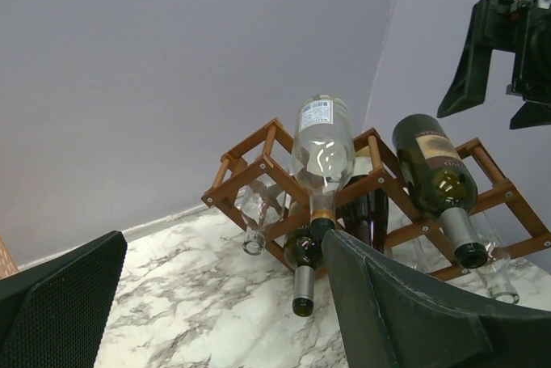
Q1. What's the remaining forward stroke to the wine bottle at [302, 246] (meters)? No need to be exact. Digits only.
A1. 0.20

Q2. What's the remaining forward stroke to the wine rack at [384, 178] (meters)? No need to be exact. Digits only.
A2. 0.22

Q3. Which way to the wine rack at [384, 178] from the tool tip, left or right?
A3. right

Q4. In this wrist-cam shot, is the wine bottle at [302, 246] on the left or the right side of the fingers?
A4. right

